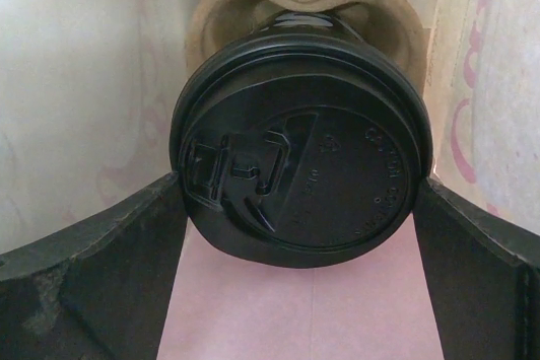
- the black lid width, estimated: 0.086m
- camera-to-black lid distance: 0.137m
